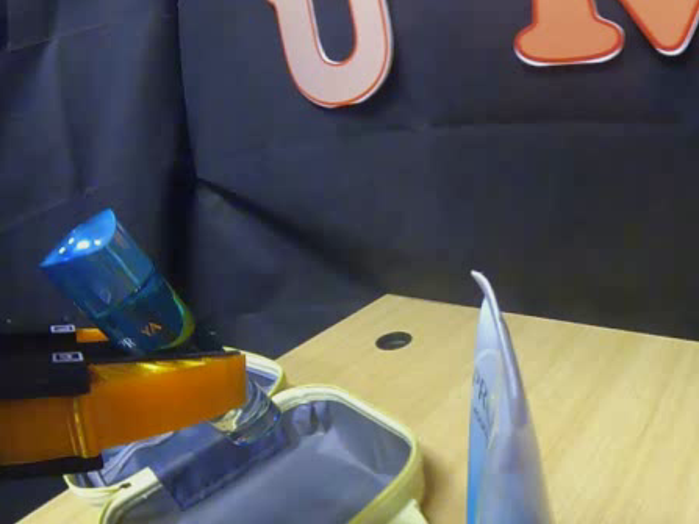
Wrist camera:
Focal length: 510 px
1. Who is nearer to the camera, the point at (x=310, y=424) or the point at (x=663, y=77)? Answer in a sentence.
The closer one is the point at (x=663, y=77).
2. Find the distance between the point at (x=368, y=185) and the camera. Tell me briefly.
Somewhere near 709 mm.
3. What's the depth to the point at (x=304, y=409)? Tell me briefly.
Roughly 503 mm from the viewpoint.
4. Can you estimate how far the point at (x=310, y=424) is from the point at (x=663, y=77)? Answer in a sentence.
It comes to 529 mm.
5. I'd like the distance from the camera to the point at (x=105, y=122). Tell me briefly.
789 mm.
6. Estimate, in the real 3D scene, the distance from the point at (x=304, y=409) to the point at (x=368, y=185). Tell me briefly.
Best guess: 364 mm.
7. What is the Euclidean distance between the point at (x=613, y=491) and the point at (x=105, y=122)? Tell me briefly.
About 943 mm.
